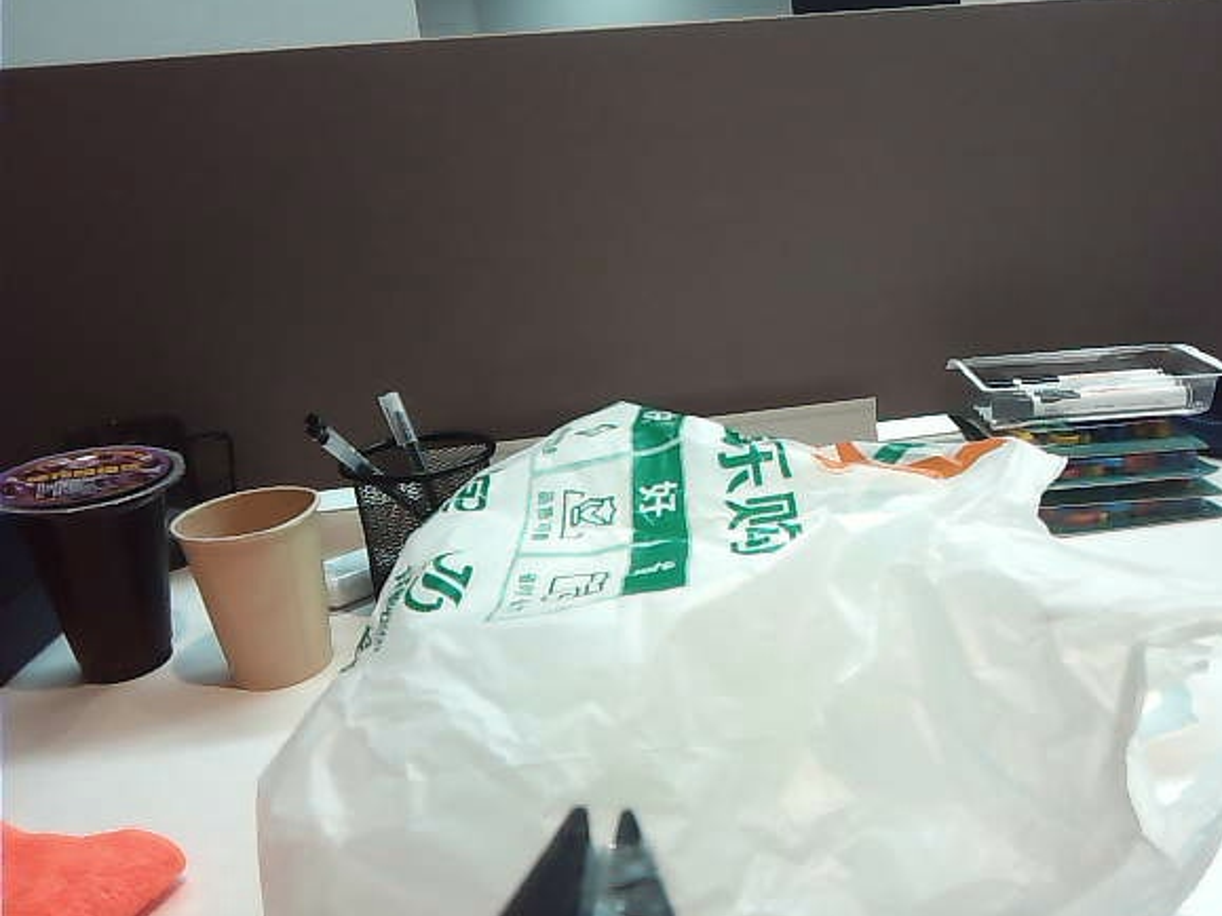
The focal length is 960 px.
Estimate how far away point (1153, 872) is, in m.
0.23
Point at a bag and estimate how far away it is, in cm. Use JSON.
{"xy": [855, 691], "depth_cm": 28.4}
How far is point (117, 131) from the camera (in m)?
0.66
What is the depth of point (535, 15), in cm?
408.0
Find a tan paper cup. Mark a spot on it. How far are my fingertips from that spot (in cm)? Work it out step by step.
Where the fingertips would meet: at (599, 846), depth ≈ 9.5 cm
Tan paper cup: at (250, 543), depth ≈ 48.2 cm
Forward = object depth − fingertip depth = 48.2 − 9.5 = 38.7 cm
Right of the fingertips ≈ -21.3 cm
Down from the fingertips ≈ 0.3 cm
Straight-line distance = √(forward² + right² + down²) = √(38.7² + (-21.3)² + 0.3²) = 44.2 cm
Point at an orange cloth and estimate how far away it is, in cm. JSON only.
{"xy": [77, 891], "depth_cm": 35.0}
